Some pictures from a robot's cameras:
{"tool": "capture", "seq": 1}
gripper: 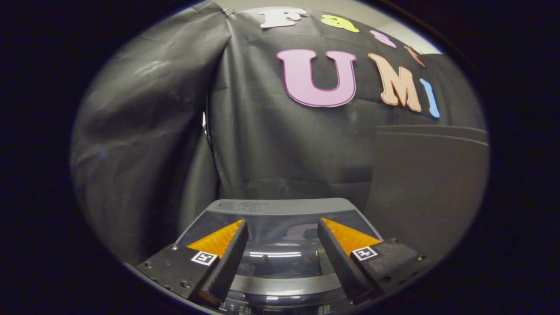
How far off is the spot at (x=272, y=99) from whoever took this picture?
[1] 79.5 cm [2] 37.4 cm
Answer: 2
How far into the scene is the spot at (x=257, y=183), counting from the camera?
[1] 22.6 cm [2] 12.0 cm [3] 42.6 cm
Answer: 3
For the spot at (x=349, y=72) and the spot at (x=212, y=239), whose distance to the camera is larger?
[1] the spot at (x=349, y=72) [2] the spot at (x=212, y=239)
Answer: 1
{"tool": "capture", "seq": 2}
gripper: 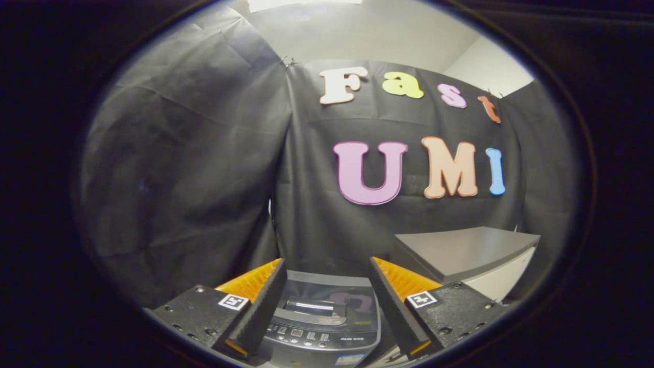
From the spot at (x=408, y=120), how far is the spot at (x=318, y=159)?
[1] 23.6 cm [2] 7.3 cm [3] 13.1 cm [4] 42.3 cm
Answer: 4
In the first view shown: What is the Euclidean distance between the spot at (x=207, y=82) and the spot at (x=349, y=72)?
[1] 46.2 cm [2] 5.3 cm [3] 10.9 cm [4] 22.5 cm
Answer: 1
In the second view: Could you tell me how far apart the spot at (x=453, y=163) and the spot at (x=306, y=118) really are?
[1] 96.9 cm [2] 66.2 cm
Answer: 2
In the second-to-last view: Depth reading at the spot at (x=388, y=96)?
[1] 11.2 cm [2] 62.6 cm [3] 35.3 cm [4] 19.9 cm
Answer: 3
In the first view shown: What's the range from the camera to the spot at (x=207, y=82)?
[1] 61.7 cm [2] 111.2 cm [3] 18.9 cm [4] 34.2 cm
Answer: 4
